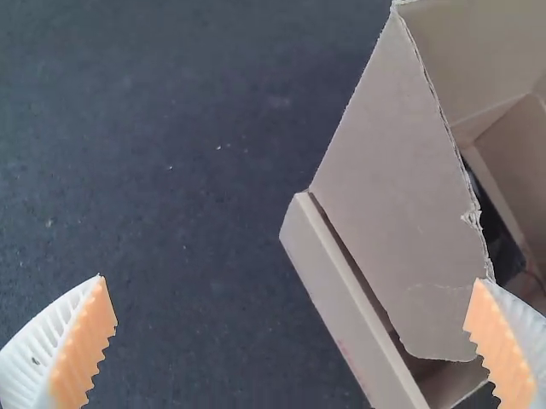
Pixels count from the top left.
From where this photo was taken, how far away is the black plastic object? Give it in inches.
I'd estimate 10.8 in.

